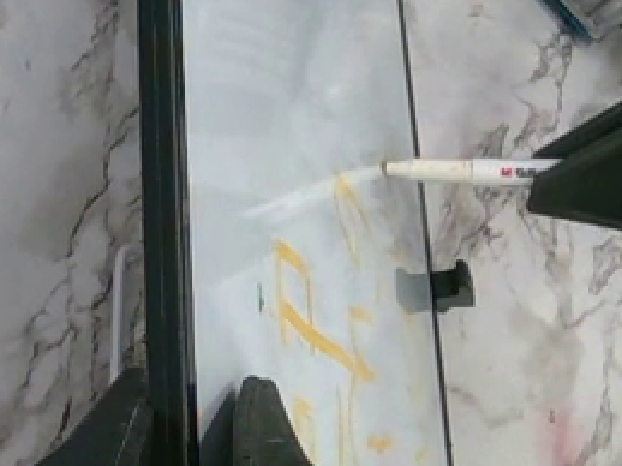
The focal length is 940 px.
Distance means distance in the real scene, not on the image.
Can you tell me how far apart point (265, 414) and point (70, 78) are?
0.904 ft

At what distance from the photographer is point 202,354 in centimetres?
13.1

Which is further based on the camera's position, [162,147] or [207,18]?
[207,18]

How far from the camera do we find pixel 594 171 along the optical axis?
30.9 cm

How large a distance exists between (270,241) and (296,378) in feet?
0.09

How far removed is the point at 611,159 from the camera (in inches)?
12.08

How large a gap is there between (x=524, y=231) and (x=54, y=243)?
25.8 cm

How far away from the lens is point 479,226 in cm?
48.2

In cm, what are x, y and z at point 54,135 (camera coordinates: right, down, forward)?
(-10.0, -3.7, 35.9)

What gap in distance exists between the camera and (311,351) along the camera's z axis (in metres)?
0.20

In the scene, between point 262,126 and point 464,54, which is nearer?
point 262,126

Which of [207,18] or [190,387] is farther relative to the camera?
[207,18]

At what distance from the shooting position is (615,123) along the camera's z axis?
317mm

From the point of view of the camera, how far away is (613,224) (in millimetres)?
315

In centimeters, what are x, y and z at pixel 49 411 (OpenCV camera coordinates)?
(-9.3, 6.4, 32.6)

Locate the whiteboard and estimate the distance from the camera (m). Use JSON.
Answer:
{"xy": [265, 61], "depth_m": 0.189}

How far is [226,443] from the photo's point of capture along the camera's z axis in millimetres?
134

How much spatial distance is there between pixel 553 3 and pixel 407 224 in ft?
0.83
